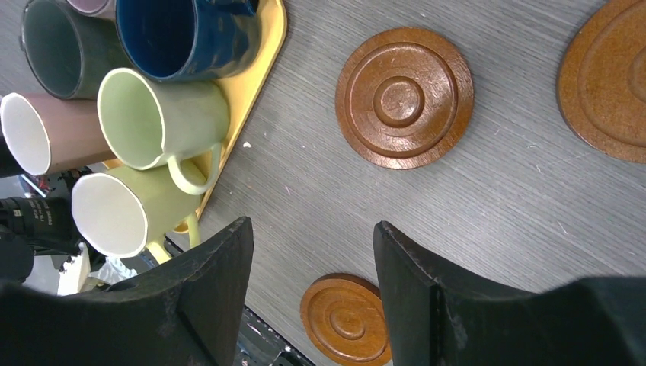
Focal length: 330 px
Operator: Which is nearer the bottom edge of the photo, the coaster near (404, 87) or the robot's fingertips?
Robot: the robot's fingertips
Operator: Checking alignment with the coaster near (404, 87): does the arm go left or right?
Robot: right
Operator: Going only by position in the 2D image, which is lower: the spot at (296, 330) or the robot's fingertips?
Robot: the spot at (296, 330)
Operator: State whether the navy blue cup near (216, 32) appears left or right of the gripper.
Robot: left
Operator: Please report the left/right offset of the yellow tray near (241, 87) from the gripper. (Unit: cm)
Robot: 7.5 to the left
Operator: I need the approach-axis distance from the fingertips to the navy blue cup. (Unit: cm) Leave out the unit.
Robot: 16.8
